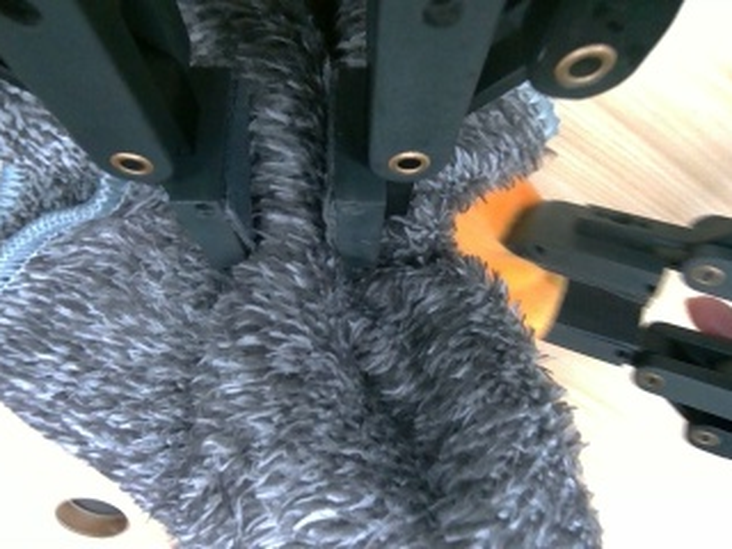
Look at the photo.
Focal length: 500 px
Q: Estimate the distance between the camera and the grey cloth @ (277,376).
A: Roughly 8.4 cm
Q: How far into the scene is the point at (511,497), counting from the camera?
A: Roughly 8.1 cm
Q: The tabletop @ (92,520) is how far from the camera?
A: Roughly 34.3 cm
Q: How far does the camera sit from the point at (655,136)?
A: Roughly 20.5 cm
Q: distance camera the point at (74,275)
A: Roughly 10.4 cm
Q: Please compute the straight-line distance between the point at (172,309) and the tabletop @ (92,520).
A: Roughly 33.0 cm
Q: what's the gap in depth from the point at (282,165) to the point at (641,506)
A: Roughly 26.0 cm
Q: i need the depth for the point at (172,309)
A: Roughly 10.4 cm
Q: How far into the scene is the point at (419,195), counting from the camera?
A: Roughly 9.4 cm
